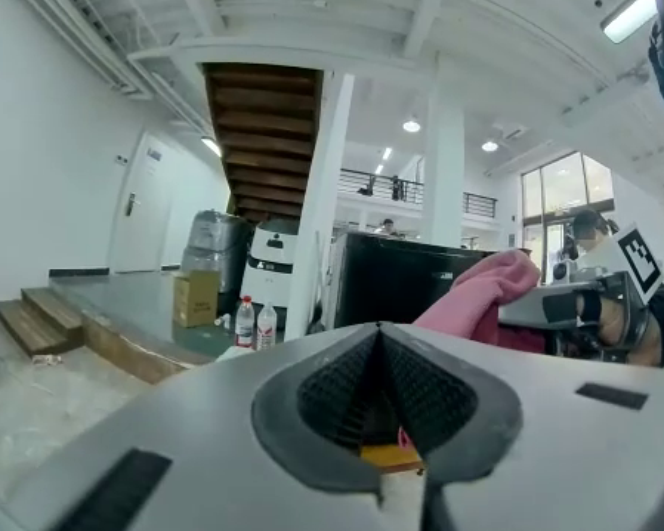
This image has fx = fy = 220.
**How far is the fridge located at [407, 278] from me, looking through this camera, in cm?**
47 cm

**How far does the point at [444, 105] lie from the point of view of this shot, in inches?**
49 in

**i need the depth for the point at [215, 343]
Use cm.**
177 cm

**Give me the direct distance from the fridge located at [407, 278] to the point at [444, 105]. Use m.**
1.57 m

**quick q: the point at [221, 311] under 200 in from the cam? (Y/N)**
Y

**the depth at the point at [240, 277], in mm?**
2595 mm

